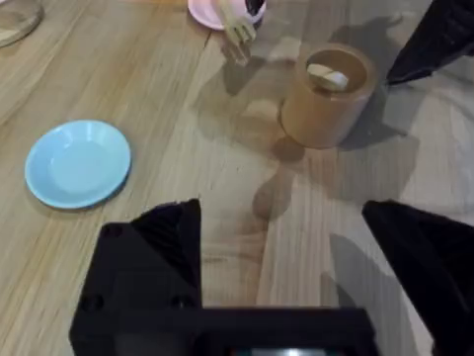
**Question:** Let's figure out how wide the light blue plate is.
**Answer:** 0.079 metres

**Question:** 0.084 metres: is the tan wooden container near (319, 112) wider than that?
**Answer:** no

**Question:** the depth at the light blue plate?
**Answer:** 0.283 metres

**Question:** From the camera, how far is the tan wooden container near (319, 112)?
**Answer:** 0.260 metres

**Question:** how long is the tan wooden container near (319, 112) actually, not in the image
**Answer:** 0.079 metres

